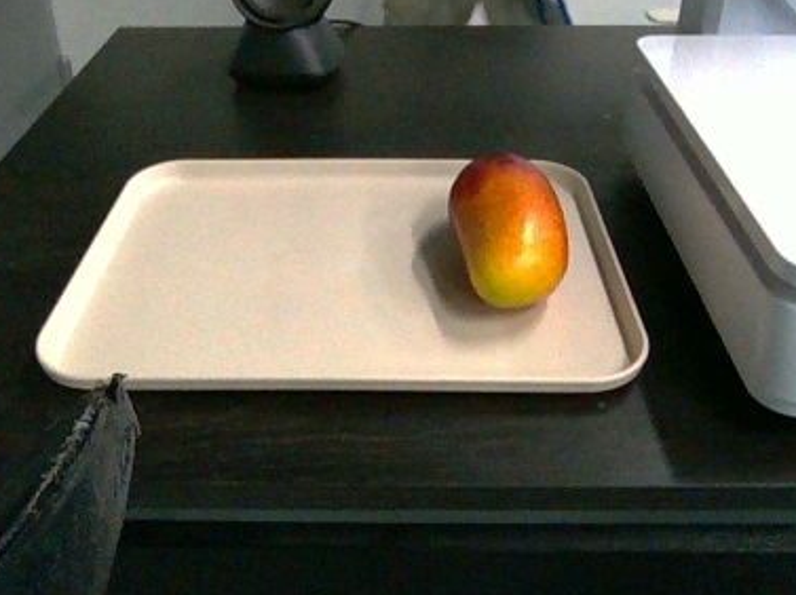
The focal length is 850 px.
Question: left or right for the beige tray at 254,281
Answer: With respect to the fingers, the beige tray at 254,281 is located on the left.

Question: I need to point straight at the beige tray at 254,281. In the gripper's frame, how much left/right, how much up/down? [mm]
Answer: Aligning the claw with the beige tray at 254,281 in gripper coordinates takes 89 mm left and 211 mm down.

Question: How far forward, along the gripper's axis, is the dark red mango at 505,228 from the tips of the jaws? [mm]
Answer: Measured along the approach axis, the fingertips are short of the dark red mango at 505,228 by 299 mm.

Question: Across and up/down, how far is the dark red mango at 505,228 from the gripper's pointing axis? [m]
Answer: Aligning the claw with the dark red mango at 505,228 in the end effector's frame takes 0.048 m right and 0.161 m down.

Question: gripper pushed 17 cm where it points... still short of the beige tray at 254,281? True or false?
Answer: True.

